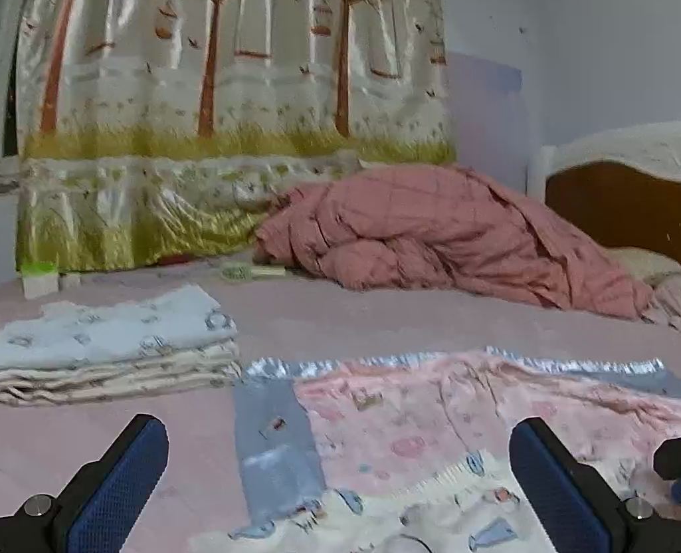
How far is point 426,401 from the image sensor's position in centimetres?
42.3

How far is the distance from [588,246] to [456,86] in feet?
2.804

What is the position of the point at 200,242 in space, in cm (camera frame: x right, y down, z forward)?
(-42.8, -10.6, 119.6)

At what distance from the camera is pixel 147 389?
406 mm

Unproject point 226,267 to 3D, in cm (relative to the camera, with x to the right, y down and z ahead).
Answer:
(-30.2, -2.6, 106.0)

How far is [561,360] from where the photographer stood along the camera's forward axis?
0.519 m

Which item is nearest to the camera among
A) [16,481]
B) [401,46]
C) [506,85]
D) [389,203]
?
[16,481]

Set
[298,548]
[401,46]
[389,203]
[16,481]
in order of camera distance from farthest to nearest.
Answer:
[401,46]
[389,203]
[16,481]
[298,548]

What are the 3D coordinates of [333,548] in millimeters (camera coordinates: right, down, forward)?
(-3, 157, 199)

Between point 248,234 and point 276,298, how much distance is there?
460 millimetres

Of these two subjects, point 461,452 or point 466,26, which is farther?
point 466,26

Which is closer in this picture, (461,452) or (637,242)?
(461,452)

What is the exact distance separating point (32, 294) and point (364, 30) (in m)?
1.305

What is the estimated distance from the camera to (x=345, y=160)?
122.9 centimetres

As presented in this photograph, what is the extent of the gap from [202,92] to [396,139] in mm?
655

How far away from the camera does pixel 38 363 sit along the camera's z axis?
1.167 ft

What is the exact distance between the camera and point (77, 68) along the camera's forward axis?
885 mm

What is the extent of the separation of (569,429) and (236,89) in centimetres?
119.0

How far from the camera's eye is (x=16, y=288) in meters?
0.856

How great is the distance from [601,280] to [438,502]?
29.47 inches

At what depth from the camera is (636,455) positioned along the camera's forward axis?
264 mm

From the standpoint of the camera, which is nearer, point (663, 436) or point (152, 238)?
point (663, 436)

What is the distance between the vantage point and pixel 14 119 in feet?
3.499
